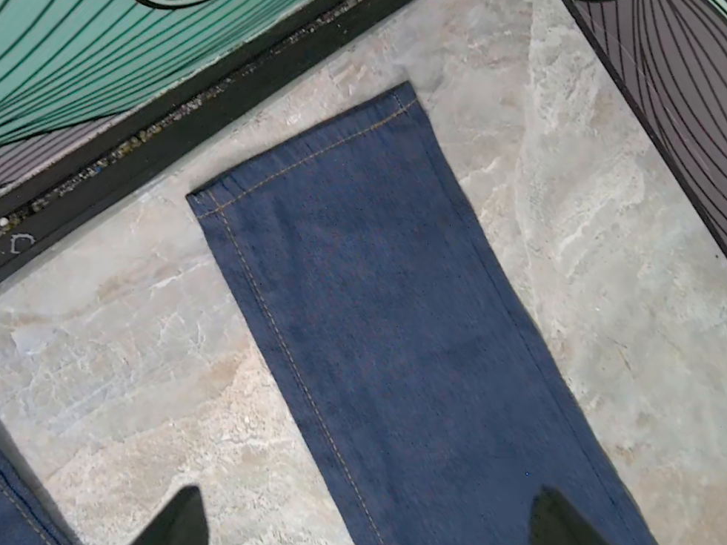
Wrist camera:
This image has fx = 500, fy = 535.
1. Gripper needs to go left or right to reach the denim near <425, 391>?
right
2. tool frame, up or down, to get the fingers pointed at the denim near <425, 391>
down
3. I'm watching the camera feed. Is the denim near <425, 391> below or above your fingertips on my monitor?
above
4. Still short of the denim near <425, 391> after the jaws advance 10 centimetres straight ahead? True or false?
true
